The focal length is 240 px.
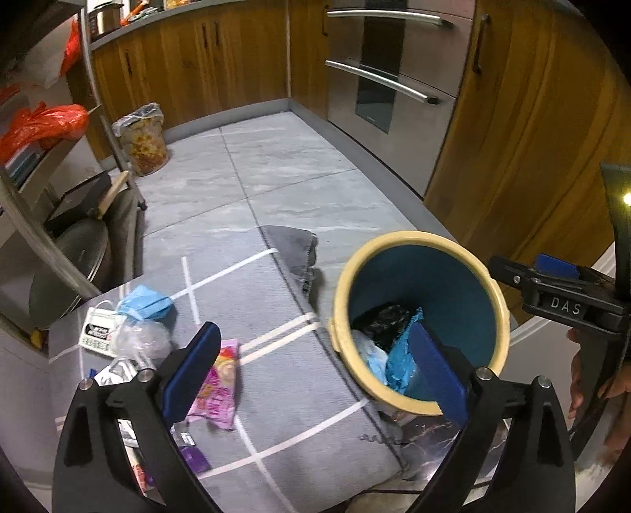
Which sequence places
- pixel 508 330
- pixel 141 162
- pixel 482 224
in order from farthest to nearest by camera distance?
pixel 141 162
pixel 482 224
pixel 508 330

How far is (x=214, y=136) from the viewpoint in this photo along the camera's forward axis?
1.115m

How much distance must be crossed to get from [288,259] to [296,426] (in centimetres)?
27.4

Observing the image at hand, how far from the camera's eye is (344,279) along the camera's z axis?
29.7 centimetres

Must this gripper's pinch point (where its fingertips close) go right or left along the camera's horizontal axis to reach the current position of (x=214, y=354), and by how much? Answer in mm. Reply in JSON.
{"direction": "left", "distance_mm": 43}

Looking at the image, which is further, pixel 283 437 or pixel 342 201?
pixel 342 201

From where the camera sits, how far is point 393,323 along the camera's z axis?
441mm

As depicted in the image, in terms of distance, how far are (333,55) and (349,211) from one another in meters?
0.638

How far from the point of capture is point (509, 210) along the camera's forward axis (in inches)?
14.85

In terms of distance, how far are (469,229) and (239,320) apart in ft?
1.795

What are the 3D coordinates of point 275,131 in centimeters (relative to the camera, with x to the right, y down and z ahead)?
(-19.0, -65.8, 112.2)

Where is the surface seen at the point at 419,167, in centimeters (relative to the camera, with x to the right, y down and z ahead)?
(29.9, -25.3, 59.7)

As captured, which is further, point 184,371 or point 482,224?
point 482,224

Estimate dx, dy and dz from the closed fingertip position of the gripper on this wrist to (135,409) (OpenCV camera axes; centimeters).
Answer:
(-5.2, 1.0, -8.4)

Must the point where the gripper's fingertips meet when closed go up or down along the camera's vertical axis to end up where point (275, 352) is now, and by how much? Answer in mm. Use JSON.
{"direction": "down", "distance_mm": 78}

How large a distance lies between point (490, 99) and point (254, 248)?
53.9cm

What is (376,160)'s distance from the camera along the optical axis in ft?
2.538

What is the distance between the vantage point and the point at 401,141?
0.615 metres

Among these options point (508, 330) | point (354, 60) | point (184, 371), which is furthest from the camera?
point (354, 60)

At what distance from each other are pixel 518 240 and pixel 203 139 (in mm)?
1401

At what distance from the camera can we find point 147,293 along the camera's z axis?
267mm

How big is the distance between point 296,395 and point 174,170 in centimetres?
108.2

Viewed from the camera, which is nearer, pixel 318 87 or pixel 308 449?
pixel 308 449

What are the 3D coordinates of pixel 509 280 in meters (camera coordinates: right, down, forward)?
(0.142, 0.016, 0.131)

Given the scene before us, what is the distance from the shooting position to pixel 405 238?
0.342m

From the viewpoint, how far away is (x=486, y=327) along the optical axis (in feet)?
0.951

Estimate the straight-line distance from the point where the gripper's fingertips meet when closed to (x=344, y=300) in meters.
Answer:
0.155
